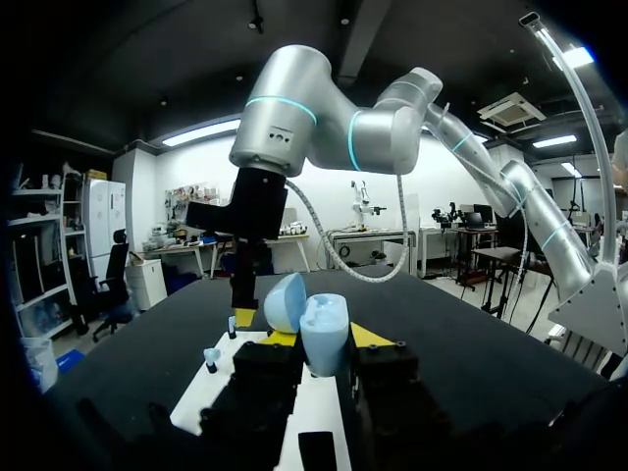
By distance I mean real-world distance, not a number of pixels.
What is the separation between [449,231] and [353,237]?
4.729 ft

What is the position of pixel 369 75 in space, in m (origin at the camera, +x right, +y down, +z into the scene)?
(0.630, -2.635, 2.308)

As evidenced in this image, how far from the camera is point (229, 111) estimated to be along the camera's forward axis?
2354 millimetres

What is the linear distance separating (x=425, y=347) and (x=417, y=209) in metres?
2.753

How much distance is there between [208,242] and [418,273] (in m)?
3.022

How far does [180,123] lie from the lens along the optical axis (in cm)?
222.5

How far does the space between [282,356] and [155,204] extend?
4182 millimetres

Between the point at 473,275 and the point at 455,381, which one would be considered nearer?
the point at 455,381

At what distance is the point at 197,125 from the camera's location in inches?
88.08

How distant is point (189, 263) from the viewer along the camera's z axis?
2.751 meters

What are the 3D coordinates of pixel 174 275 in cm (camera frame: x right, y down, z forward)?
(-243.2, 44.4, 258.8)

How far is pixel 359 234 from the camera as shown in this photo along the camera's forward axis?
7.366 ft

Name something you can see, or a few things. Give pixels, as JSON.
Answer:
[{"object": "lid", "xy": [286, 303]}]

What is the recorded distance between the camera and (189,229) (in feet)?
9.304

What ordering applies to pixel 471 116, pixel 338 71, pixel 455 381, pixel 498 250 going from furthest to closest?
pixel 471 116 > pixel 338 71 > pixel 498 250 > pixel 455 381

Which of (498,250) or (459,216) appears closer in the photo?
(498,250)

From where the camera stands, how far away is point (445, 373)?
0.169 meters

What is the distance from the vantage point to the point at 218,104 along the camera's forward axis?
2276 millimetres
